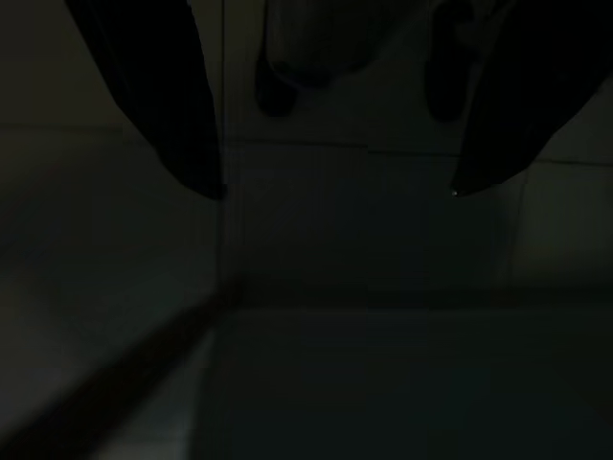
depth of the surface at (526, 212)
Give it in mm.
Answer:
752 mm.
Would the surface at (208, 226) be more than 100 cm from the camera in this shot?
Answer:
Nope.
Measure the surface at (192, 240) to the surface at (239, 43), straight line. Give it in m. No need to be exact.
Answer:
0.32 m.
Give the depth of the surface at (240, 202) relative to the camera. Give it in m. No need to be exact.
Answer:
0.63 m.
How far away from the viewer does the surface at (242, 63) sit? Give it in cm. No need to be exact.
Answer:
58 cm.
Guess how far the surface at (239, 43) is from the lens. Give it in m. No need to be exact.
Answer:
0.57 m.
